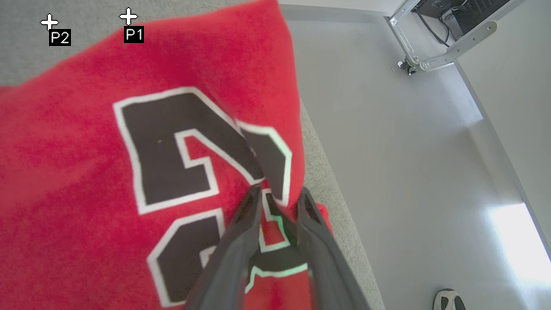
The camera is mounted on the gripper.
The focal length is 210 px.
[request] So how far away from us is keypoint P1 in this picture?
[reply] Roughly 15.7 centimetres.
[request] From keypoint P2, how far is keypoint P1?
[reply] Roughly 5.0 centimetres.
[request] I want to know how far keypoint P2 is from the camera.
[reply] Roughly 13.2 centimetres.
